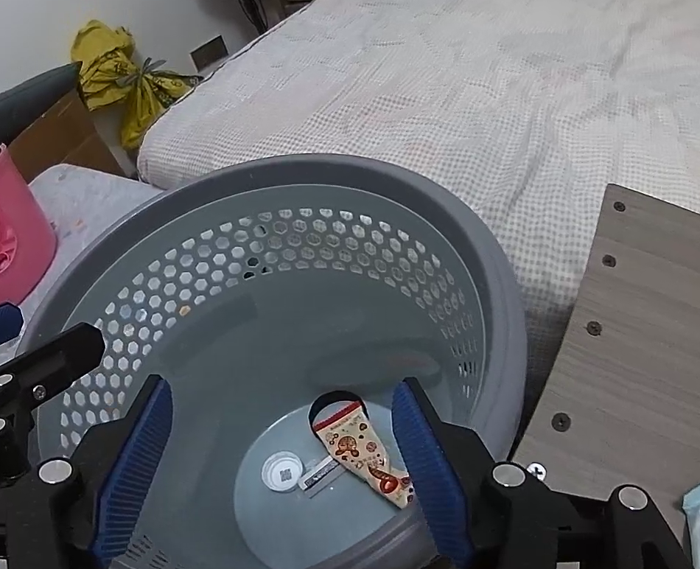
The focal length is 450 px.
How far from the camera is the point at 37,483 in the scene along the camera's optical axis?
6.3cm

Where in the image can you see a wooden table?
(672,306)

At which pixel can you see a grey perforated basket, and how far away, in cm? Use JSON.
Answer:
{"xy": [495, 249], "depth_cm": 19.4}

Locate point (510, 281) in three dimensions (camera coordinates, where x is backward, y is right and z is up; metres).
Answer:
(-0.181, 0.067, 0.001)

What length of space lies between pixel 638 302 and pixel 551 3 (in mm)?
701

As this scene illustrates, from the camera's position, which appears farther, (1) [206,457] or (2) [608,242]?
(1) [206,457]

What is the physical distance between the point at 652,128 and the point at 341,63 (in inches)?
17.05

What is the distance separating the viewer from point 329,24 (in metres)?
0.718

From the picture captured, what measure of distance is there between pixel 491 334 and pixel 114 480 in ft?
0.453

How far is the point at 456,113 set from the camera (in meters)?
0.465

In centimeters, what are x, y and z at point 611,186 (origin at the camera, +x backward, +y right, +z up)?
(-23.3, 15.8, 5.6)

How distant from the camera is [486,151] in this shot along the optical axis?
1.362 feet

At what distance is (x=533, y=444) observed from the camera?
0.533 ft

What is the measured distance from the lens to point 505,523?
7.0cm

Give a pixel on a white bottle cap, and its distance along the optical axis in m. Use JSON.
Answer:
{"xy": [282, 470], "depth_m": 0.400}

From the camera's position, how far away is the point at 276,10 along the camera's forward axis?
1283 millimetres

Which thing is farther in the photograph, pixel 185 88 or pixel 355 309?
pixel 185 88

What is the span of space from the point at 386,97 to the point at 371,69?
0.307 feet

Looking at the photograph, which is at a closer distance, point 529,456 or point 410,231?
point 529,456

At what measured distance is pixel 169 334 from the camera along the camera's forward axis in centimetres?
31.6

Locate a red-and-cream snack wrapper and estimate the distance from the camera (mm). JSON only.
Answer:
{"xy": [359, 452], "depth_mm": 384}
